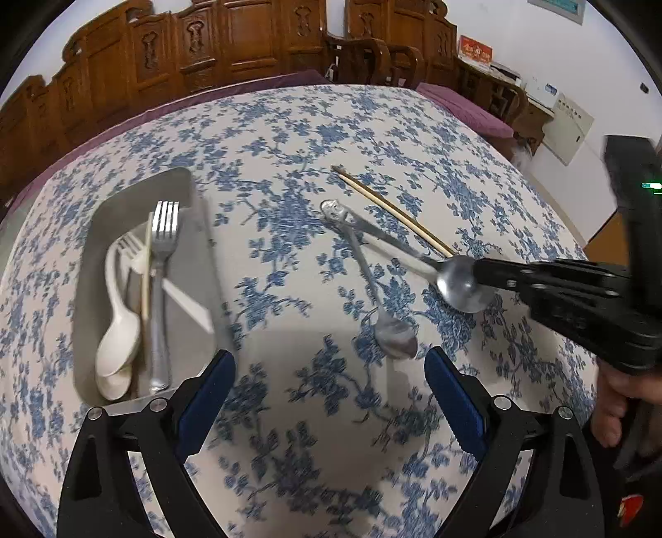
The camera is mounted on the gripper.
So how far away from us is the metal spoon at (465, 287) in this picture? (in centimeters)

18.1 centimeters

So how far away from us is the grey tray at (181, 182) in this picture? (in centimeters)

21.2 centimeters

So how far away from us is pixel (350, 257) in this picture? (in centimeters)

22.6 centimeters

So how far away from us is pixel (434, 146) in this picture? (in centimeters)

36.0 centimeters

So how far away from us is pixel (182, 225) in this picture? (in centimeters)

22.9 centimeters

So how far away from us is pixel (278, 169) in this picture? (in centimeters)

28.6 centimeters

